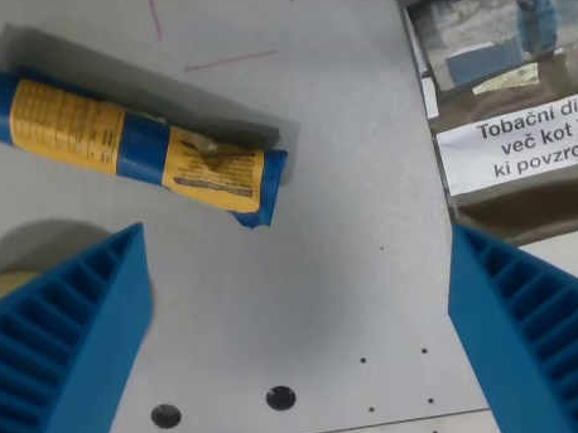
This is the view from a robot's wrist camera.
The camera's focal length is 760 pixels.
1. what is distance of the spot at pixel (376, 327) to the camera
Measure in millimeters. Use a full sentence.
The scene depth at the spot at pixel (376, 327) is 434 mm.
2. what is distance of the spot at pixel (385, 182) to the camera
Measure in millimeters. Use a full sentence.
The scene depth at the spot at pixel (385, 182) is 398 mm.
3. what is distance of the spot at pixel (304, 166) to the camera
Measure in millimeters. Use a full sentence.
The scene depth at the spot at pixel (304, 166) is 394 mm.
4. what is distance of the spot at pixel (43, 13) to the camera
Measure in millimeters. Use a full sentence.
The scene depth at the spot at pixel (43, 13) is 363 mm.
